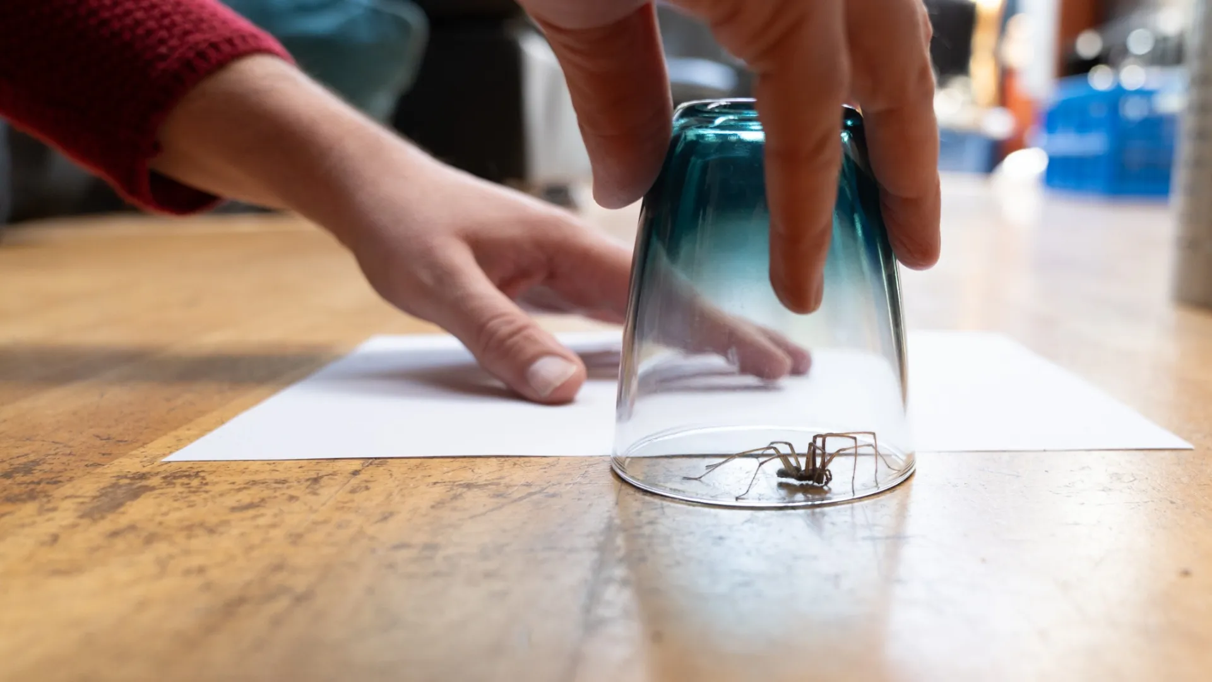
Please work out how wide the upside-down glass at (755, 340) is.

About 7.6 centimeters

How long would the upside-down glass at (755, 340) be if I held it up to a ruler?

About 11.1 centimeters

how far between the spider at (810, 465) and the upside-down glass at (755, 340)

About 3.8 centimeters

I'm curious how long the white sheet of paper is.

About 32.2 centimeters

